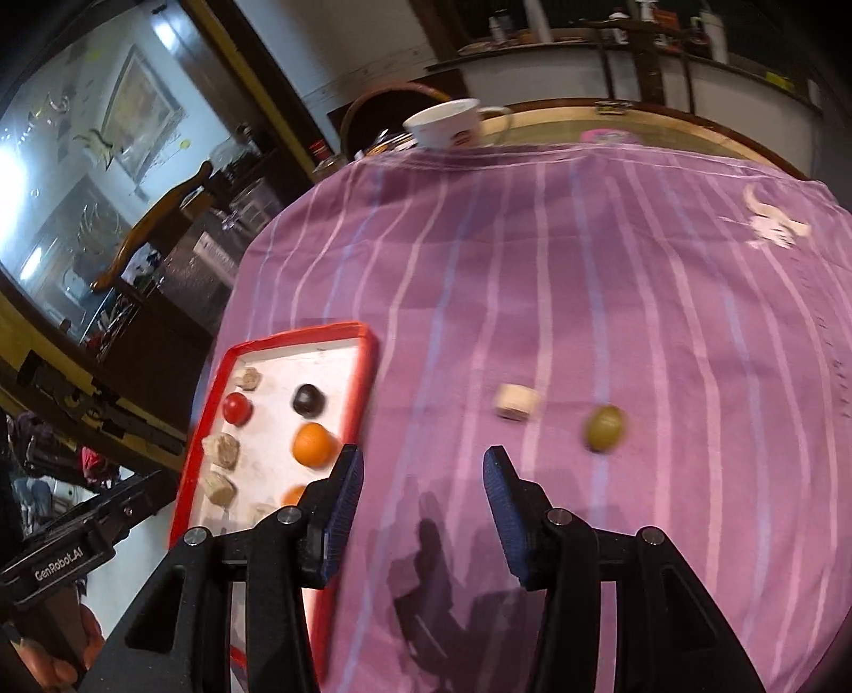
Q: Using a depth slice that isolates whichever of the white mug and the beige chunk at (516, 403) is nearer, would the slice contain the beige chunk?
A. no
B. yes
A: B
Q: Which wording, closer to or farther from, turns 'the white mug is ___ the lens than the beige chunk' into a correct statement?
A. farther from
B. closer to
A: A
